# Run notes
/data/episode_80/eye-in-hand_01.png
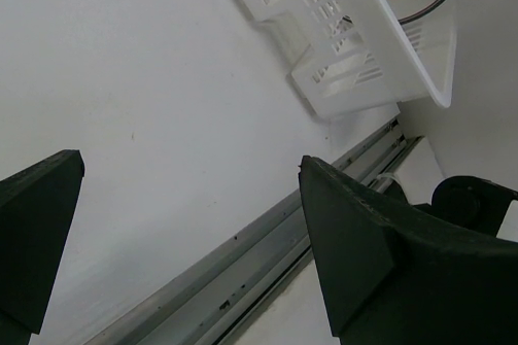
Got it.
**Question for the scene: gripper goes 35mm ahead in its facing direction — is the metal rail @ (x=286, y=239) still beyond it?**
yes

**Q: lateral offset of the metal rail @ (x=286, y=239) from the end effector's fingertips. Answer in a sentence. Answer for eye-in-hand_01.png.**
My estimate is 86mm right.

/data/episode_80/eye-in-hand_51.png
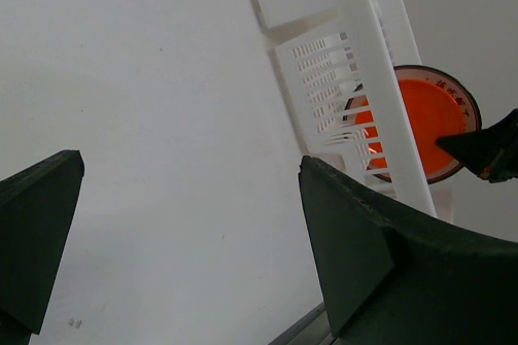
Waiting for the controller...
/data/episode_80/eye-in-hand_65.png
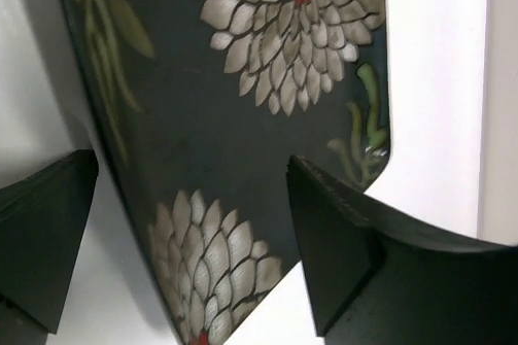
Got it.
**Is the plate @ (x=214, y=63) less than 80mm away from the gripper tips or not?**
yes

